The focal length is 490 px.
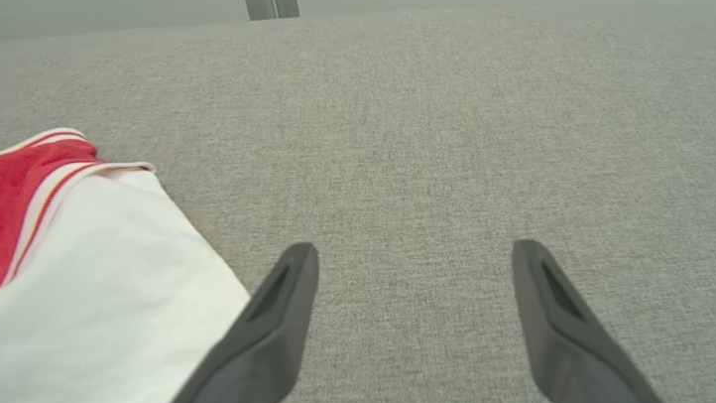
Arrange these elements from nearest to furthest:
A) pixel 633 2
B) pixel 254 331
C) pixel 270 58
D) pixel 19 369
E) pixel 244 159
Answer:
pixel 254 331 < pixel 19 369 < pixel 244 159 < pixel 270 58 < pixel 633 2

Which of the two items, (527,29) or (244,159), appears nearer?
(244,159)

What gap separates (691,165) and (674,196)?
29 millimetres

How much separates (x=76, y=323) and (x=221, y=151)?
0.12m

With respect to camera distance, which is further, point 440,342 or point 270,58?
point 270,58

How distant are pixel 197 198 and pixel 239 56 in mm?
154

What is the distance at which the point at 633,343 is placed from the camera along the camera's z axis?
0.16 m

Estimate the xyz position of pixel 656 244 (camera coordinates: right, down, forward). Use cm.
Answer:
(12.3, 1.8, 19.2)

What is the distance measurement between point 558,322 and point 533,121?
202mm

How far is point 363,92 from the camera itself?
29.2 centimetres

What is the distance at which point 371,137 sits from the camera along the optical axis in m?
0.26

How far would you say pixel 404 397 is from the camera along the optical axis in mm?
156

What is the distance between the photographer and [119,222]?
19.1 cm

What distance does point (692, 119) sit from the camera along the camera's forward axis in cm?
25.6

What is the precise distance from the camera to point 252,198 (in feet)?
0.75

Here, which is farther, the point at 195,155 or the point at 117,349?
the point at 195,155

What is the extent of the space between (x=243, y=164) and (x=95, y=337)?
0.11 metres

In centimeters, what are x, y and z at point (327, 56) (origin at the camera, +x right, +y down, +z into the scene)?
(-2.0, -9.9, 33.8)

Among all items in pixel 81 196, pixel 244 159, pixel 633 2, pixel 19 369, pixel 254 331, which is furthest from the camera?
pixel 633 2

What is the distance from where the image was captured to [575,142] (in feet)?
0.80

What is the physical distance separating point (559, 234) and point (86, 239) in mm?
182

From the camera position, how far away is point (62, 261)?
174 mm

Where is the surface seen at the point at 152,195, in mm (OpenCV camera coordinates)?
(-86, -3, 212)
